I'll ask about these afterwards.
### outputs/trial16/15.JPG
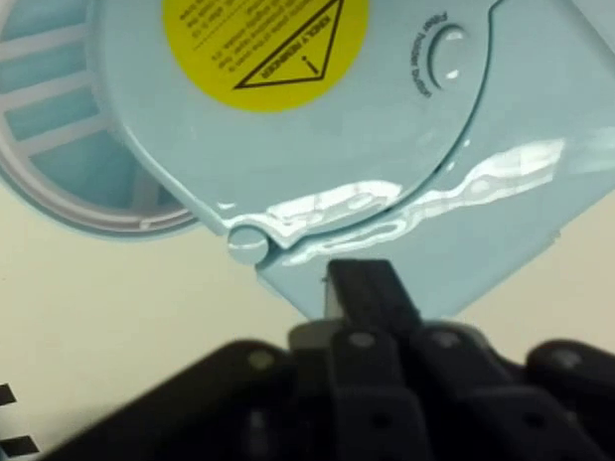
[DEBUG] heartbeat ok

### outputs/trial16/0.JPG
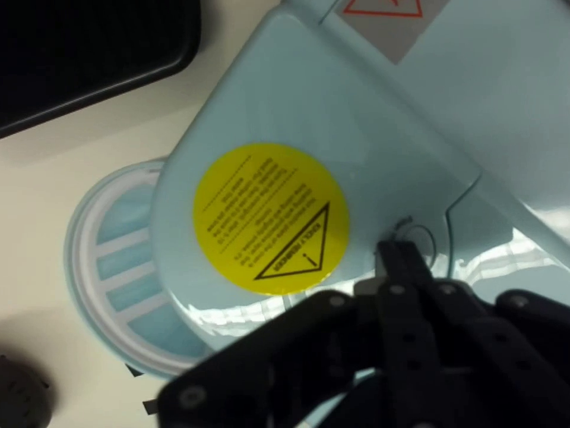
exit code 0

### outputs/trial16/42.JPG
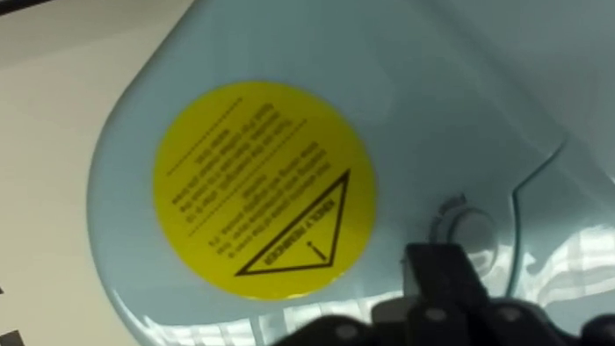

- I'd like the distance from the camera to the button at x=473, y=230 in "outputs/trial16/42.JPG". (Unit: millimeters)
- 176 mm.
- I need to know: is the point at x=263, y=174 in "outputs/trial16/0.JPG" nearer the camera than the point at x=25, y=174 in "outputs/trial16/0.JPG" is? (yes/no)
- Yes.
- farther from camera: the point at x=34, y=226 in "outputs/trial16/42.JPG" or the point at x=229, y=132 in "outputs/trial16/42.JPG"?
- The point at x=34, y=226 in "outputs/trial16/42.JPG".
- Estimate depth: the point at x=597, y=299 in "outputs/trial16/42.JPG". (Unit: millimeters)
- 178 mm.
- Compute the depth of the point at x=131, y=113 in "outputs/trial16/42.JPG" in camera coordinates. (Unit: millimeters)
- 183 mm.
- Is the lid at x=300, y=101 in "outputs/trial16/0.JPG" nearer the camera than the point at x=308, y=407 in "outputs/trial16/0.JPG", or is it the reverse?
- The point at x=308, y=407 in "outputs/trial16/0.JPG".
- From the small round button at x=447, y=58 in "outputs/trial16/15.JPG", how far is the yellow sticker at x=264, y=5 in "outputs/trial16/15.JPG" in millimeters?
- 60 mm.
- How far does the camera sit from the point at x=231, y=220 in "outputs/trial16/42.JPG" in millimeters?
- 186 mm.
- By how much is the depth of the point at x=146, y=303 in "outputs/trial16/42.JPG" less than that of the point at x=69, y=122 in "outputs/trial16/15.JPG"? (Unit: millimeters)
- 83 mm.
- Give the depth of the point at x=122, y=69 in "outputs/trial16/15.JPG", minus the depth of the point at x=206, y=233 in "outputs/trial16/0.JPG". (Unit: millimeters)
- 51 mm.
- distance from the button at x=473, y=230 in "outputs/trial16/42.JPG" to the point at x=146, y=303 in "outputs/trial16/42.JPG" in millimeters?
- 101 mm.
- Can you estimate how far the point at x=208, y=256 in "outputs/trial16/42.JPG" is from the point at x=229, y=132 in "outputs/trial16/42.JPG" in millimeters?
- 39 mm.
